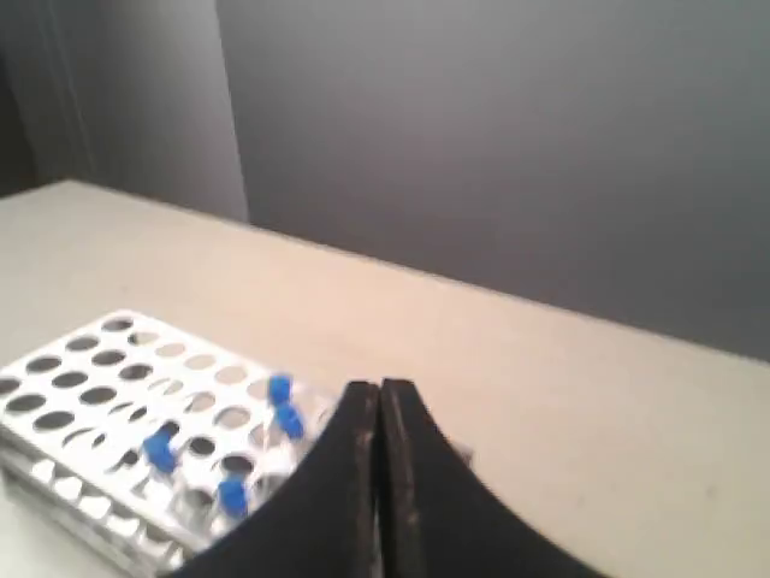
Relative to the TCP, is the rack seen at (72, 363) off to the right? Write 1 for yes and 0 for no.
0
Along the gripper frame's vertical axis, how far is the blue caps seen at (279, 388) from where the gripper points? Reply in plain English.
The TCP, moving up or down in the gripper's own frame to center on the blue caps seen at (279, 388), needs to go 81 mm down.
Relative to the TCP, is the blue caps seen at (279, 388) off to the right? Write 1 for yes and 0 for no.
0
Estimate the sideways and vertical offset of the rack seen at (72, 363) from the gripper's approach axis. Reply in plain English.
In the gripper's own frame, pointing the fingers straight at the rack seen at (72, 363) calls for a shift of 189 mm left and 115 mm down.
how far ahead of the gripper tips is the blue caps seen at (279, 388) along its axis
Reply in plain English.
The blue caps seen at (279, 388) lie ahead of the gripper tips, along the gripper axis, by 142 mm.
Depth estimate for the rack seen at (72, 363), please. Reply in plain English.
The camera depth at the rack seen at (72, 363) is 370 mm.
